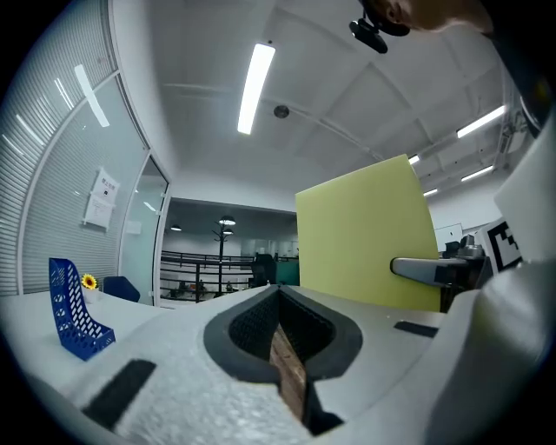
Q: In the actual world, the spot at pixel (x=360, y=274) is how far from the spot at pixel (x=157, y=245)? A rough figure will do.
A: 9ft
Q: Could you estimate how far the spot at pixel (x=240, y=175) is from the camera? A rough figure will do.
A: 9ft
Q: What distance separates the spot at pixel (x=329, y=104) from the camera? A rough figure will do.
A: 6ft
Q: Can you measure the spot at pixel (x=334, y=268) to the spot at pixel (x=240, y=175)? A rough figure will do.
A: 10ft
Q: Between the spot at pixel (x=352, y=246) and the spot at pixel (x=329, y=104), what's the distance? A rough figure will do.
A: 10ft
